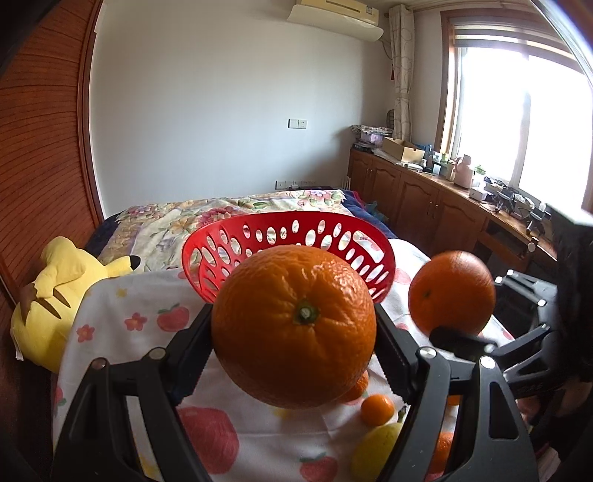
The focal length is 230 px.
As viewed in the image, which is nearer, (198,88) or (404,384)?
(404,384)

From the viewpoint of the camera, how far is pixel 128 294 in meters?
0.287

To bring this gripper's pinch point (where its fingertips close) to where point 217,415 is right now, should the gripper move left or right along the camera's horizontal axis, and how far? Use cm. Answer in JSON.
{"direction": "left", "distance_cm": 7.6}

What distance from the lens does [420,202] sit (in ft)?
4.719

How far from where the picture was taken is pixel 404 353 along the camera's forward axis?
0.070 m

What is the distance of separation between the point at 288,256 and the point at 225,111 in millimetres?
2005

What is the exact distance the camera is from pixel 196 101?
149.2cm

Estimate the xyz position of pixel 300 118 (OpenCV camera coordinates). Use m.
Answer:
(0.055, -1.167, 1.850)

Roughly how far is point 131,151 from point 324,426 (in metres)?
2.224

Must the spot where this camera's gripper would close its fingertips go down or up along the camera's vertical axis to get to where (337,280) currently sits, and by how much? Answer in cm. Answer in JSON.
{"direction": "up", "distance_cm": 2.2}

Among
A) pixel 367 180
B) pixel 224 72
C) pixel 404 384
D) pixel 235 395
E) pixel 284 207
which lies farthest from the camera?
pixel 367 180

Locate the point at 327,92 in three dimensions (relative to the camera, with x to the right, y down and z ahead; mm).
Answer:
(306, -1441, 1763)

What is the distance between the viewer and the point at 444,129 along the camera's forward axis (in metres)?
1.414

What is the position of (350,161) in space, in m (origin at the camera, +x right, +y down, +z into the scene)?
(0.578, -0.878, 2.188)

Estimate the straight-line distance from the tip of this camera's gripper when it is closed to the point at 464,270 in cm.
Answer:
12.5

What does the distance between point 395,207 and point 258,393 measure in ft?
6.124

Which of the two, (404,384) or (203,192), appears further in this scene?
(203,192)

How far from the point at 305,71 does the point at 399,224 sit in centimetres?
158.6

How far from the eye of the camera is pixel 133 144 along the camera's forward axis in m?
1.473

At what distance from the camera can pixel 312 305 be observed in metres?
0.076

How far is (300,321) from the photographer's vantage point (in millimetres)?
73

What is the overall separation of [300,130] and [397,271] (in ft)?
6.222

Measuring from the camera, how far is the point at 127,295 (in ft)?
0.937

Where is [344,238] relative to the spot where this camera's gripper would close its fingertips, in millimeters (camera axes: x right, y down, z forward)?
(79, -46, 224)

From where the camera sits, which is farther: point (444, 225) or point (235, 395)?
point (444, 225)

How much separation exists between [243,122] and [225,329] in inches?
79.81

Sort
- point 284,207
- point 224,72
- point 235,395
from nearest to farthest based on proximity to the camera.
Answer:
point 235,395 → point 284,207 → point 224,72
